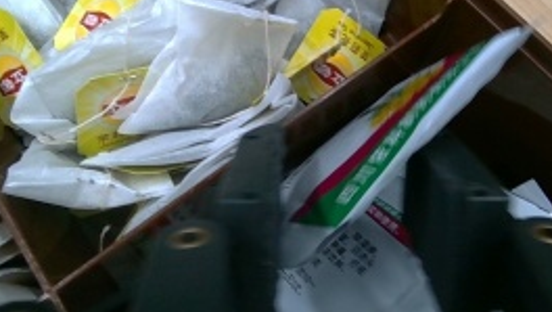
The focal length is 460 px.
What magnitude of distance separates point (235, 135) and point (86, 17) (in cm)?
6.2

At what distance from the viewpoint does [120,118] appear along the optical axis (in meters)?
0.123

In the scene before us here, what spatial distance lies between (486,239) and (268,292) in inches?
1.37

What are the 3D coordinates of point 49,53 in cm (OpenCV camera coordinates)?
(-6.7, -3.0, 13.7)

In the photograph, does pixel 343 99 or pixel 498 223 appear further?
pixel 343 99

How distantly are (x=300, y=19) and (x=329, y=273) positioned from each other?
3.08 inches

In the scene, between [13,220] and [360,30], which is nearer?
[13,220]

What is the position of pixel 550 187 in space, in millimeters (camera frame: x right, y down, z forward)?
(83, 10, 133)

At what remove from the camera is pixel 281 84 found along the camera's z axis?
115 millimetres

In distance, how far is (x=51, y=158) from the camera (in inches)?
4.58

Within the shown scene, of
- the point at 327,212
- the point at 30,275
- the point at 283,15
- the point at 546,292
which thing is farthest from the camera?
the point at 283,15

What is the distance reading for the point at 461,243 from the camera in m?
0.069

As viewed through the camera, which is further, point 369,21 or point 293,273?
point 369,21

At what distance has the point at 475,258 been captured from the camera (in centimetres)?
7.0

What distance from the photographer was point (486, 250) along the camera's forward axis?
0.069 metres

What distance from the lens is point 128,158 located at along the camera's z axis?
11.7 cm

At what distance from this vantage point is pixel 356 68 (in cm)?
15.0

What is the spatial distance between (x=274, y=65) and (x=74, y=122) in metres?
0.057

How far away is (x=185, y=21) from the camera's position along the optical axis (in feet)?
0.394

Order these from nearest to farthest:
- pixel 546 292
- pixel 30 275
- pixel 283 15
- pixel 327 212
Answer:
pixel 546 292
pixel 327 212
pixel 30 275
pixel 283 15

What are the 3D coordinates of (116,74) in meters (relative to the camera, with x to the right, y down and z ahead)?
(-0.041, -0.021, 0.120)

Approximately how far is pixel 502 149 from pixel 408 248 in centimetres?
5.9
